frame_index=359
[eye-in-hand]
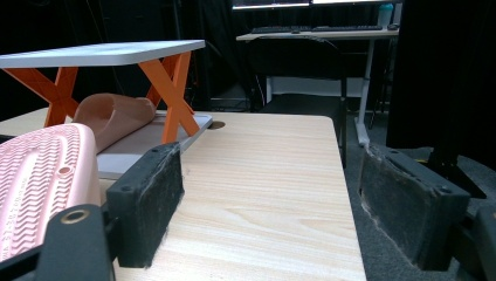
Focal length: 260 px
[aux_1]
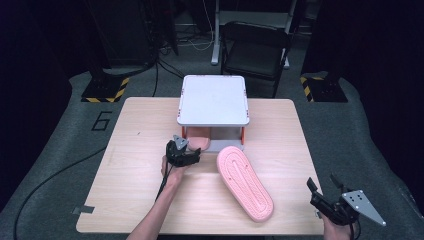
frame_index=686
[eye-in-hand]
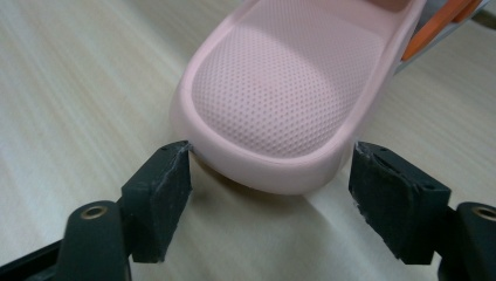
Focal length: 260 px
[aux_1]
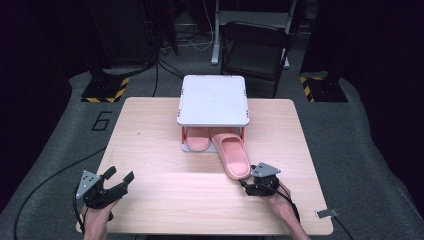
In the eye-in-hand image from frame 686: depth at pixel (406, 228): 0.066m
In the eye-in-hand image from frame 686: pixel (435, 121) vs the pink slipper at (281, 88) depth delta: 0.063m
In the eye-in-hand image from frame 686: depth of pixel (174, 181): 0.077m
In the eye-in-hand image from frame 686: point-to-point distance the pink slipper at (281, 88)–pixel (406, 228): 0.063m
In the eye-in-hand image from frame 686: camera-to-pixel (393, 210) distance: 0.071m
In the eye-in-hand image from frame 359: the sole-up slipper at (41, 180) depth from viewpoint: 0.222m
